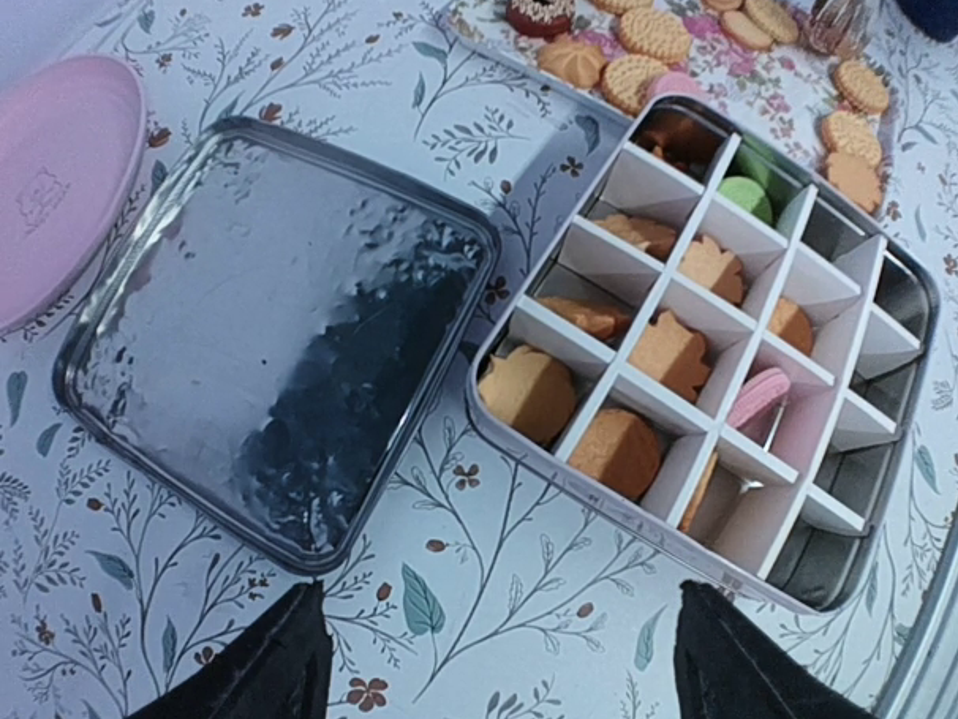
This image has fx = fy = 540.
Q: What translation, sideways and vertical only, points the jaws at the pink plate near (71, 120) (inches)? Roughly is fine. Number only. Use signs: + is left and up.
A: 11, 4
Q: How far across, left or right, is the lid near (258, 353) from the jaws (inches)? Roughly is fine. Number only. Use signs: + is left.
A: 4
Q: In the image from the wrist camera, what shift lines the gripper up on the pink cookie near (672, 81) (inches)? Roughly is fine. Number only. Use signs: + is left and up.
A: -4, 4
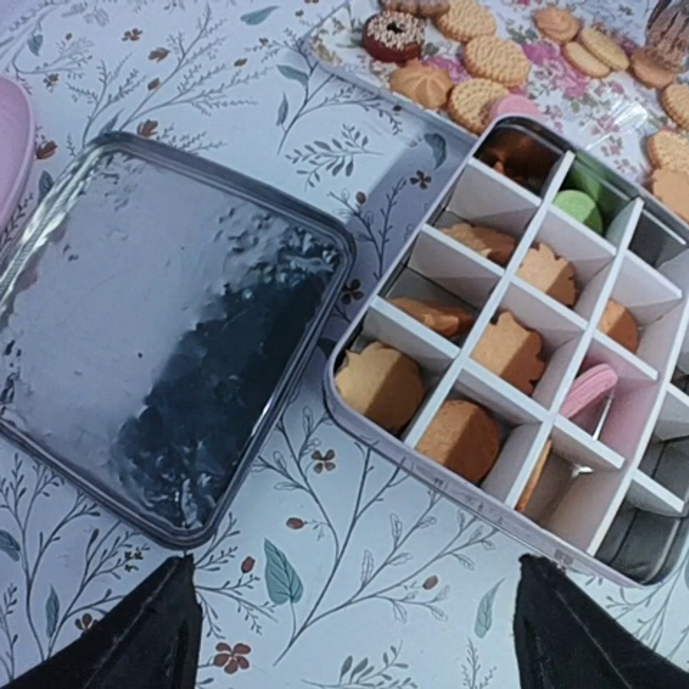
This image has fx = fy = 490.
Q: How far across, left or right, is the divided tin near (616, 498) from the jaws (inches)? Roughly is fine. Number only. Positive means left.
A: -4
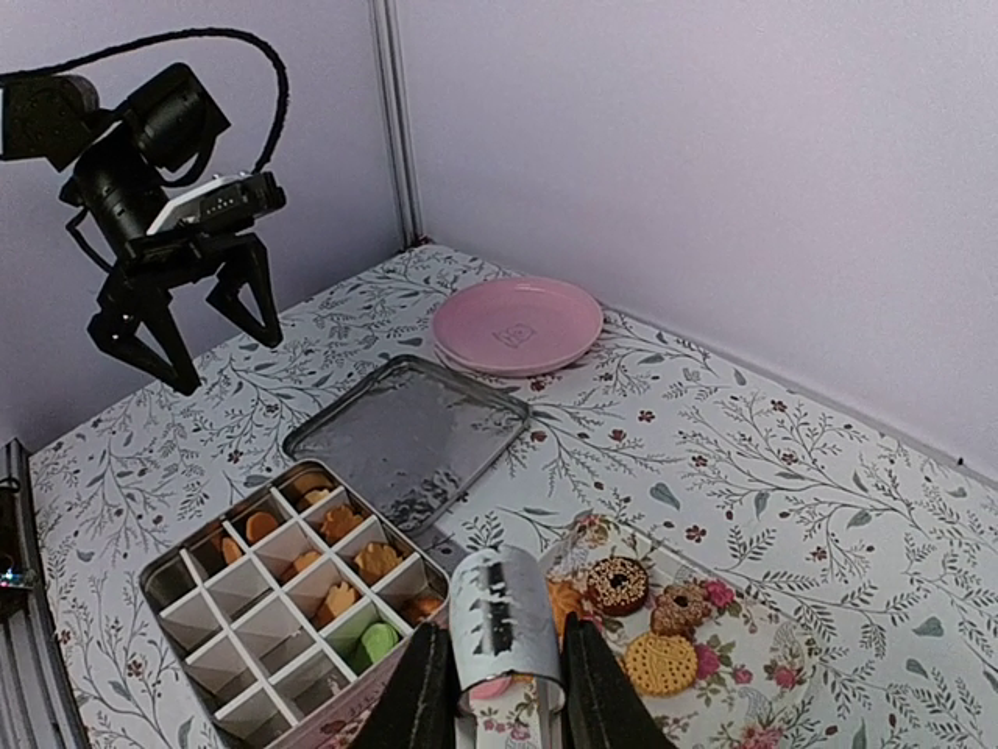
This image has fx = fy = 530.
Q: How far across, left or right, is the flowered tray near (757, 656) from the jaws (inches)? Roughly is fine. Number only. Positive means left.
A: -7
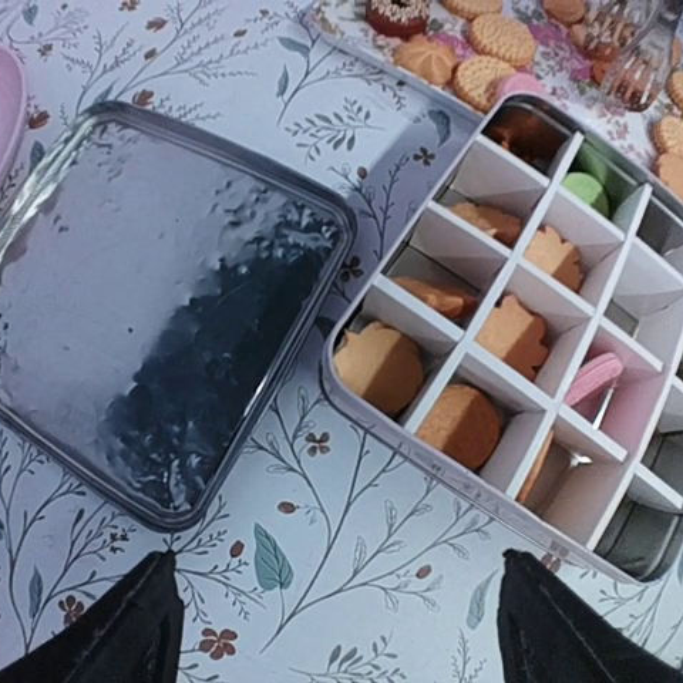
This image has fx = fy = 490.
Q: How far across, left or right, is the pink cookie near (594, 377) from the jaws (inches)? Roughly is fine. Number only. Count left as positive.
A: -4
